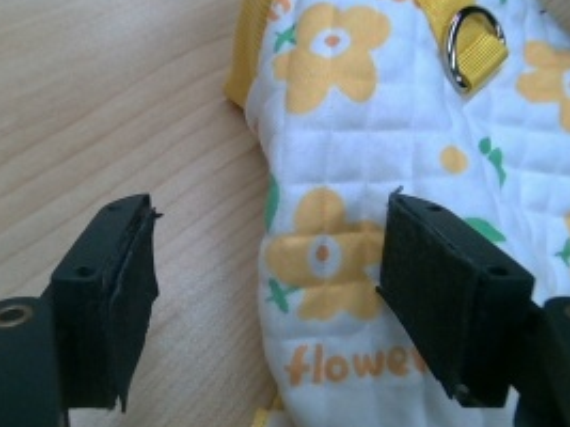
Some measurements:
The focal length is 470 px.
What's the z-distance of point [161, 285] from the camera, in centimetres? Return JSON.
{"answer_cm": 13.6}

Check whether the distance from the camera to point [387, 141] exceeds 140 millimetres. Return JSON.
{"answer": false}

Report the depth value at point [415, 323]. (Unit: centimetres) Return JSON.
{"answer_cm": 8.6}

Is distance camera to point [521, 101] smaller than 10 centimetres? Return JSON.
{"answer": false}

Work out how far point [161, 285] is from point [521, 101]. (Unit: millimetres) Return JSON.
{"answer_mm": 115}

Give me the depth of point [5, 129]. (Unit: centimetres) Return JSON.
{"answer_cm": 14.6}

